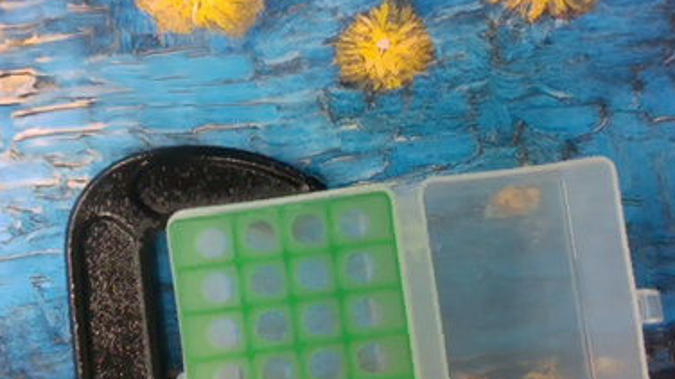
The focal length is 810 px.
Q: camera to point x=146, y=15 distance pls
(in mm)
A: 438 mm
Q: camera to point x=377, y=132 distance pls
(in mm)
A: 436 mm
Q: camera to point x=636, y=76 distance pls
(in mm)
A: 440 mm
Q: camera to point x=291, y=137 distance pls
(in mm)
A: 436 mm
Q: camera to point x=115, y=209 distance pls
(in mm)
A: 420 mm
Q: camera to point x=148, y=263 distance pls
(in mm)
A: 421 mm
